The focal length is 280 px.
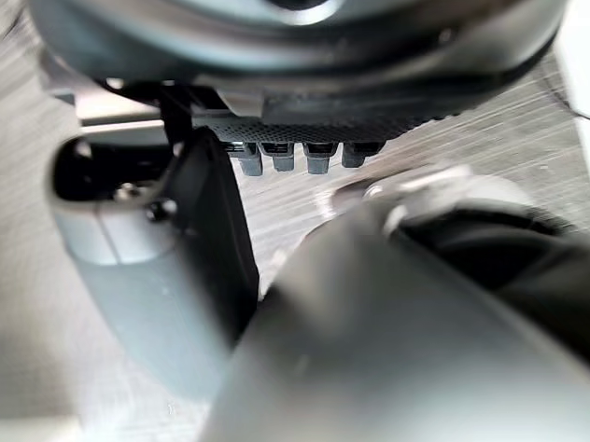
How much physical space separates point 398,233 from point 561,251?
0.039 metres

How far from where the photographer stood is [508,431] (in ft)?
0.131

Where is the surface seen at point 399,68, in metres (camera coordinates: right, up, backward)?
(0.017, 0.025, -0.047)

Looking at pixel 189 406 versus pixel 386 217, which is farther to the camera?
pixel 189 406

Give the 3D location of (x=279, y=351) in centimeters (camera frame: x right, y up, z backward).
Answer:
(-0.3, -2.9, -6.2)

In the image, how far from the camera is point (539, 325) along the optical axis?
1.95 inches

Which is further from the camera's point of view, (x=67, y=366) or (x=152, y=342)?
(x=67, y=366)

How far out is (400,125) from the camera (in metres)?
0.071

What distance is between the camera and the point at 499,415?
0.134 feet

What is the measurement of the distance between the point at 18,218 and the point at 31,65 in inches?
16.65

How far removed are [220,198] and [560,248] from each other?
3.16 inches

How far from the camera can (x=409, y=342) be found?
52 mm

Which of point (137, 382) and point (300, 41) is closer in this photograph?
point (300, 41)

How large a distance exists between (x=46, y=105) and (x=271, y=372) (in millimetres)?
970

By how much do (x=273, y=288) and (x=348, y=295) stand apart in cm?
2.3

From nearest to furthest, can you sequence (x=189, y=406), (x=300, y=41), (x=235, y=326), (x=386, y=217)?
(x=300, y=41) → (x=235, y=326) → (x=386, y=217) → (x=189, y=406)

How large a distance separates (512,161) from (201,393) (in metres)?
0.717

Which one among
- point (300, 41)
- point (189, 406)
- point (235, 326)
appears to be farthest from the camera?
point (189, 406)

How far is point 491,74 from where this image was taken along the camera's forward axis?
0.166 feet

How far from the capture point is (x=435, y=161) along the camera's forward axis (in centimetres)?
60.0

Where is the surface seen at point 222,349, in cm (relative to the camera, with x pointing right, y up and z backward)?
(-1.7, -3.0, -6.5)

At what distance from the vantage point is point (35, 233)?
2.683 feet

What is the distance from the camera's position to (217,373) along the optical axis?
6.5 centimetres
